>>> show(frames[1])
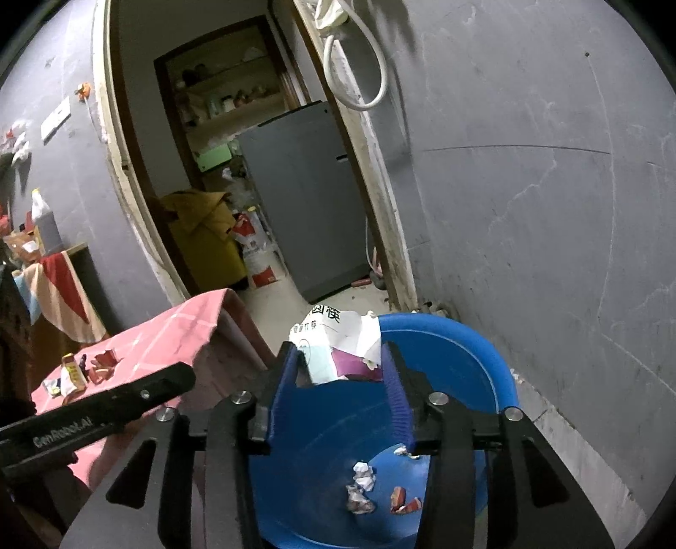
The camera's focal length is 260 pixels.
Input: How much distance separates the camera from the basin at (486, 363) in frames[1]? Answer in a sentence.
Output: The camera's distance to the basin at (486, 363) in frames[1] comes out to 191 mm.
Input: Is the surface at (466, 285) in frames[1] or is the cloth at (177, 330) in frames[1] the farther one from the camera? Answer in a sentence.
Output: Of the surface at (466, 285) in frames[1] and the cloth at (177, 330) in frames[1], the one farther from the camera is the surface at (466, 285) in frames[1].
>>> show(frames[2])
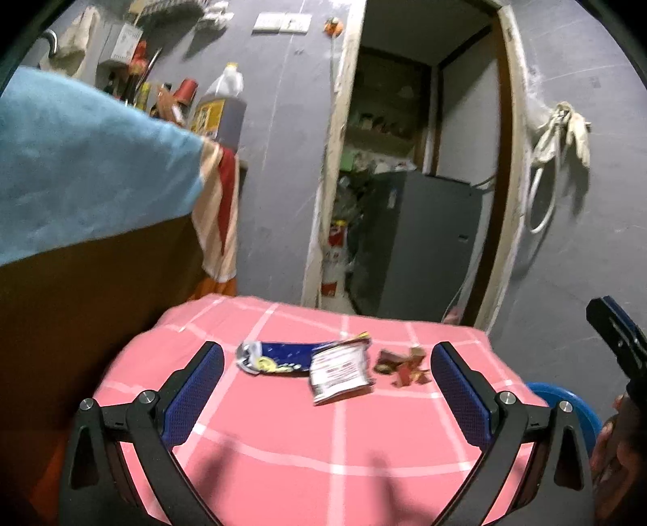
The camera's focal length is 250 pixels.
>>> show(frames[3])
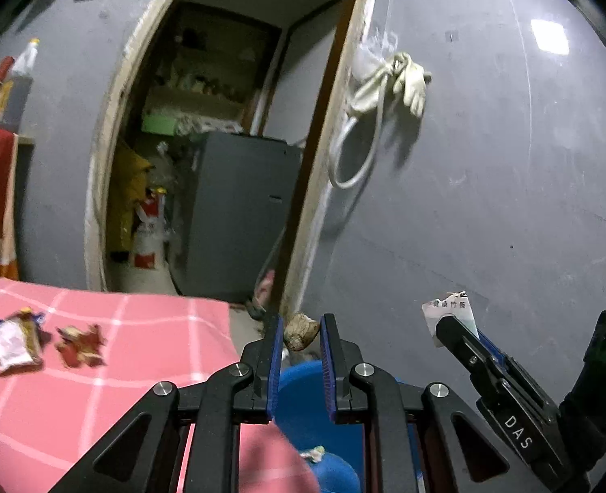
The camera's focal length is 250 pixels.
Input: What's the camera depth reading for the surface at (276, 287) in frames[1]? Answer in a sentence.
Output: The range from the camera to the surface at (276, 287) in frames[1] is 1584 mm.
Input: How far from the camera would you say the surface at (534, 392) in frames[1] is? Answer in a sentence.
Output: The distance between the lens and the surface at (534, 392) in frames[1] is 483 mm.
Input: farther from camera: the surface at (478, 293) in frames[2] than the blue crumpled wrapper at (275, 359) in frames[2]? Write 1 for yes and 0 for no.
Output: 1
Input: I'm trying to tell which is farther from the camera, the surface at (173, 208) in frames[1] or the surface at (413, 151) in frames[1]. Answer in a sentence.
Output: Of the surface at (173, 208) in frames[1] and the surface at (413, 151) in frames[1], the more remote from the camera is the surface at (173, 208) in frames[1].
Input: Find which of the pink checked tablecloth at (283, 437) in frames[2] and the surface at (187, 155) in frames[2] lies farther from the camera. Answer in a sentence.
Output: Ranking the pink checked tablecloth at (283, 437) in frames[2] and the surface at (187, 155) in frames[2] by depth, the farther comes out as the surface at (187, 155) in frames[2].
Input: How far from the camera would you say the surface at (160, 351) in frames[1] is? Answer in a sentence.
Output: Looking through the camera, the surface at (160, 351) in frames[1] is about 219 mm away.
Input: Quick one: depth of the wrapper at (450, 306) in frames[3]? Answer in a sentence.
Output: The camera sees the wrapper at (450, 306) in frames[3] at a depth of 143 mm.
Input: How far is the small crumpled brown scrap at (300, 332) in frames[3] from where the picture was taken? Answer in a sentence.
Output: The small crumpled brown scrap at (300, 332) in frames[3] appears at a camera distance of 119 mm.
